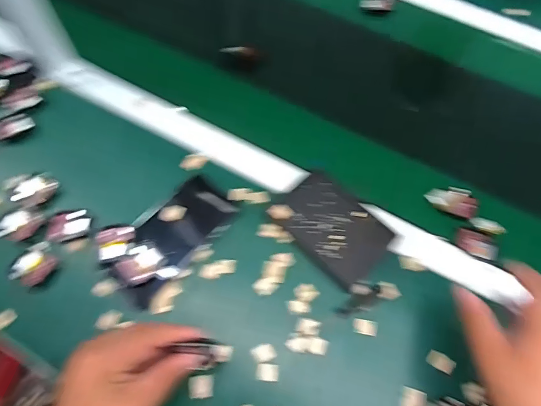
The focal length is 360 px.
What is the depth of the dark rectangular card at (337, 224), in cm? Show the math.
Endpoints: (288, 192), (372, 269)
True size ≈ 13.8 cm
Size in the image = sqrt((372 - 288)^2 + (269 - 192)^2) = 114 px
Distance from the camera = focal length * true size / size in the image = 360 * 13.8 / 114 = 43.6 cm
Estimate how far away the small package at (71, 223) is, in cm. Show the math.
Endpoints: (46, 229), (92, 223)
True size ≈ 5.4 cm
Size in the image = sqrt((92 - 46)^2 + (229 - 223)^2) = 46 px
Distance from the camera = focal length * true size / size in the image = 360 * 5.4 / 46 = 42.3 cm
